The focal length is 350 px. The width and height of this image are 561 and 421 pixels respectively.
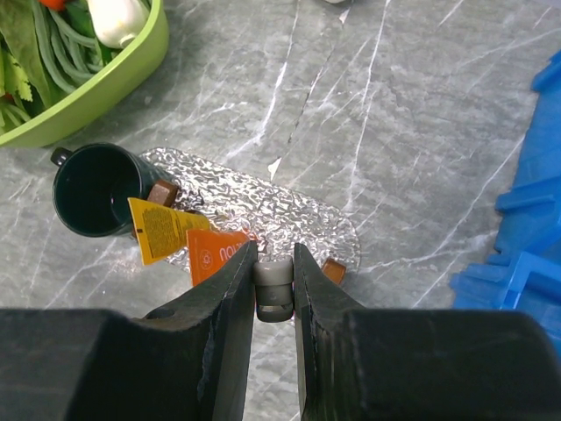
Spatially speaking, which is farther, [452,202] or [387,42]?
[387,42]

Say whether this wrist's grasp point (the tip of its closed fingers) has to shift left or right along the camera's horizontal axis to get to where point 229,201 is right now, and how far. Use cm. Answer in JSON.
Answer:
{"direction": "left", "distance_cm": 6.0}

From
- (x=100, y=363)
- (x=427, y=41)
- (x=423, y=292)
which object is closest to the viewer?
(x=100, y=363)

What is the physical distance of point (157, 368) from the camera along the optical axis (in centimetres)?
4.3

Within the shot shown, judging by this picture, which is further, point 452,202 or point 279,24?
point 279,24

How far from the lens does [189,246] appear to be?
221 mm

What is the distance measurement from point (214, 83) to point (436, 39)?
0.26 meters

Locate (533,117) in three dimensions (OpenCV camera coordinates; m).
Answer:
(0.264, -0.098, 0.365)

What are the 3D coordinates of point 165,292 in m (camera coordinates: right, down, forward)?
(-0.138, 0.095, 0.391)

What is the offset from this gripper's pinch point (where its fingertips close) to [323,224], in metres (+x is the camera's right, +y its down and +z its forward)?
(0.045, 0.000, 0.230)

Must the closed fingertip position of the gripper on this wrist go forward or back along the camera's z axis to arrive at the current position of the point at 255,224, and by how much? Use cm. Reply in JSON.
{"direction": "forward", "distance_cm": 23.8}

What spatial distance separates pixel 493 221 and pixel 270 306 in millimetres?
327

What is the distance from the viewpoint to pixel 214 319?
2.86 inches

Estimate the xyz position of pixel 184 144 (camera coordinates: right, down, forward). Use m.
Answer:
(-0.120, -0.076, 0.405)

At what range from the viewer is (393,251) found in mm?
369

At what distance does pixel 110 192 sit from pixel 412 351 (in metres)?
0.42

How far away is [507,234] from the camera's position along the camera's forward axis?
33.2 cm

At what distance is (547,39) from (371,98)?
200 millimetres

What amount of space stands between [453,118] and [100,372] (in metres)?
0.41

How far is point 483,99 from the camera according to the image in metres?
0.37

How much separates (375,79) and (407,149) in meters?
0.09

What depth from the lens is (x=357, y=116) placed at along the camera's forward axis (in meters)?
0.39

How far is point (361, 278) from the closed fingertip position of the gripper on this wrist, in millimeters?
243

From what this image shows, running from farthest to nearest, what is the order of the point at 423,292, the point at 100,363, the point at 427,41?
the point at 427,41, the point at 423,292, the point at 100,363

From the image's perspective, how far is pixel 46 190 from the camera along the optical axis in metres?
0.42

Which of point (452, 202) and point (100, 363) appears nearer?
point (100, 363)

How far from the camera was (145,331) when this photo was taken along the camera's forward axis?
40 millimetres
